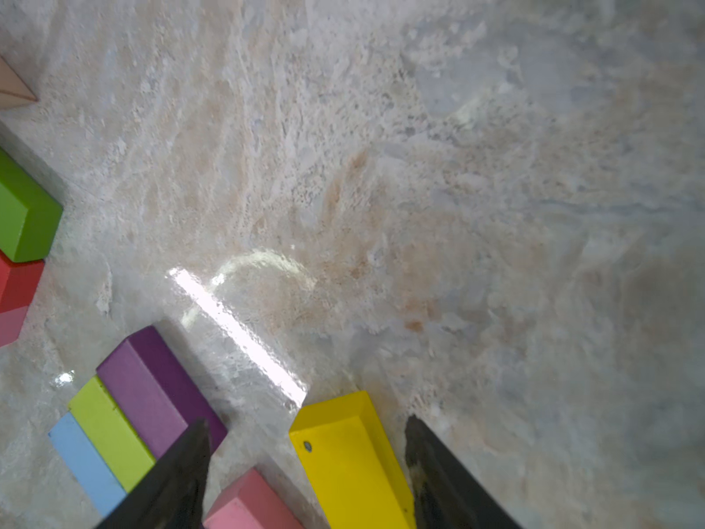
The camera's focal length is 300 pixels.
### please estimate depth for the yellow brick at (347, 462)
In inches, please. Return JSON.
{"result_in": 4.2}

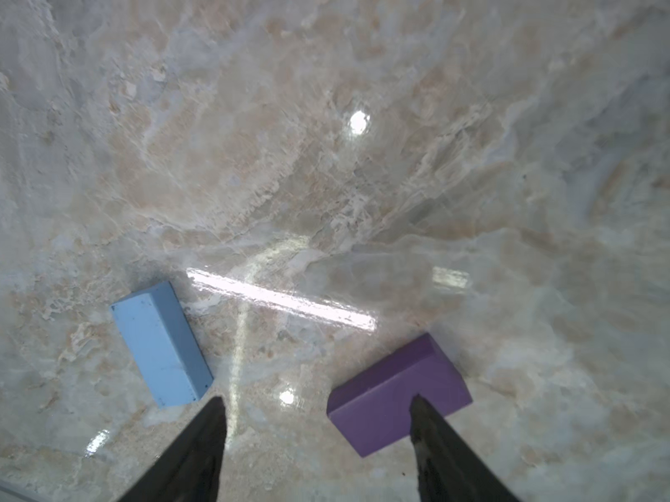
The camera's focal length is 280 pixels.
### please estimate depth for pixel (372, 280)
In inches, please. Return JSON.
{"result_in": 5.3}

